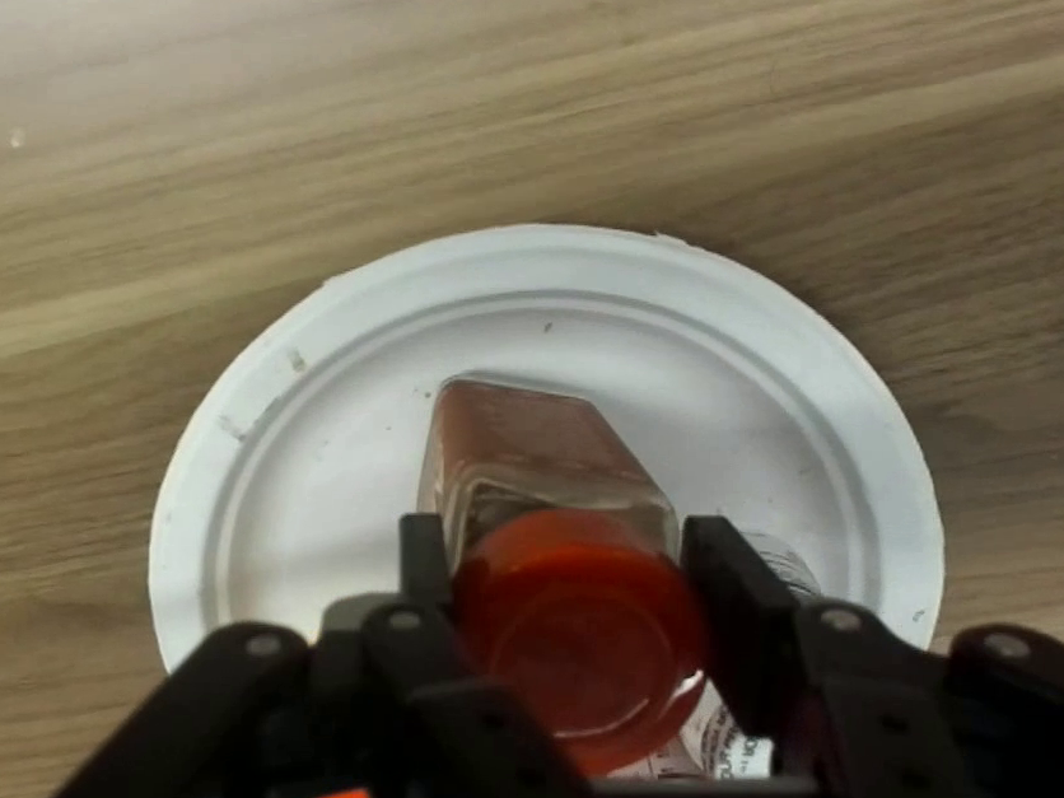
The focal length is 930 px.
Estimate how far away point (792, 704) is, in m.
0.120
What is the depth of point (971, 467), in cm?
25.9
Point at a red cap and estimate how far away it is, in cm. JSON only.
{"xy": [577, 607], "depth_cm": 14.7}
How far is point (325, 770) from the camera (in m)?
0.118
